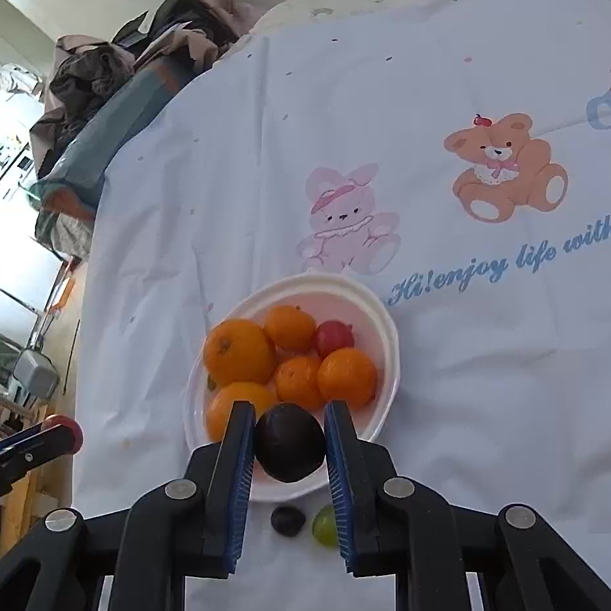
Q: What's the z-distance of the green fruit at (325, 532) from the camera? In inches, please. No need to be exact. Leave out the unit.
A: 9
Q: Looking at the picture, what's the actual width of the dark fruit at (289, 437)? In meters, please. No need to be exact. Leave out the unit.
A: 0.02
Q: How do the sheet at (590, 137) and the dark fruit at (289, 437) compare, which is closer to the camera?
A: dark fruit
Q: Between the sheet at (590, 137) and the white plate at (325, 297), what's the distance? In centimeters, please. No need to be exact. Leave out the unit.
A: 29
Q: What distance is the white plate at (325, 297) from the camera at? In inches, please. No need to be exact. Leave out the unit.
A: 14
